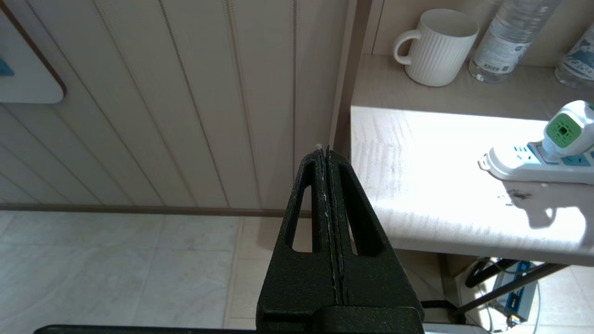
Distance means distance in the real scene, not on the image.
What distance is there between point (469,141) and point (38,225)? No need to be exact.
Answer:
Roughly 157 centimeters in a straight line.
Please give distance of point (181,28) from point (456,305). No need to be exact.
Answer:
Just about 118 centimeters.
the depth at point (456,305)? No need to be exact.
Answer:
About 104 centimeters from the camera.
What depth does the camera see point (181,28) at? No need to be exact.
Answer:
Close to 61 centimeters.
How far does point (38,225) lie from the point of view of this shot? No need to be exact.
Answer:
Approximately 123 centimeters.
